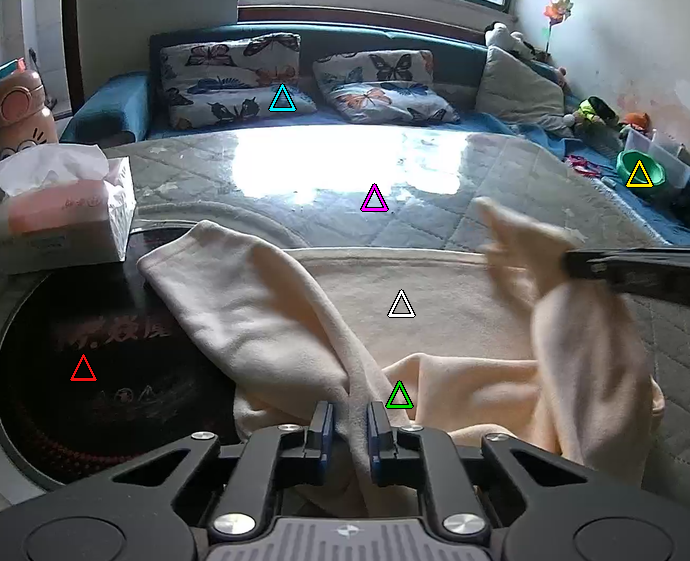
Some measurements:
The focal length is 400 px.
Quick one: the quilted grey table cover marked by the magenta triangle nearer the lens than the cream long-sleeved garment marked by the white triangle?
No
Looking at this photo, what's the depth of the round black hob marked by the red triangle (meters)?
~0.206m
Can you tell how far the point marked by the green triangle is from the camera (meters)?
~0.198m
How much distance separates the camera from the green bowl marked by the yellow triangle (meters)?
~1.447m
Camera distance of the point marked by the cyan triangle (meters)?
~1.478m
